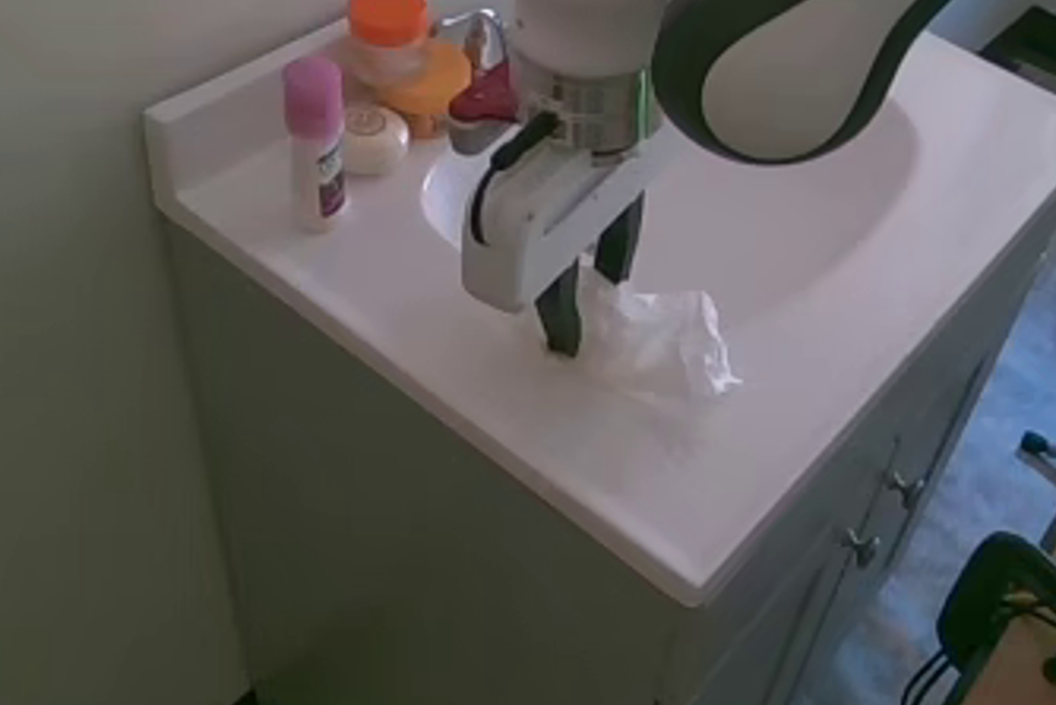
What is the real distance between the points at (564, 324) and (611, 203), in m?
0.09
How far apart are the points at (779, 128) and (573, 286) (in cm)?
24.3
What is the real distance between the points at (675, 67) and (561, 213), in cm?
15.9
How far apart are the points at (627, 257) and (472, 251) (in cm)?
16.1
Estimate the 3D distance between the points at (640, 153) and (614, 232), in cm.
7.0
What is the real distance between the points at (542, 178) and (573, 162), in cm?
2.6
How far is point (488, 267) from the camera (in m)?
0.65
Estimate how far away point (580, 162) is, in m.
0.65
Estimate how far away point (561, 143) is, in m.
0.65
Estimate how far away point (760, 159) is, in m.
0.54
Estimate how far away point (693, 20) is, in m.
0.51
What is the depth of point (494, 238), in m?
0.63
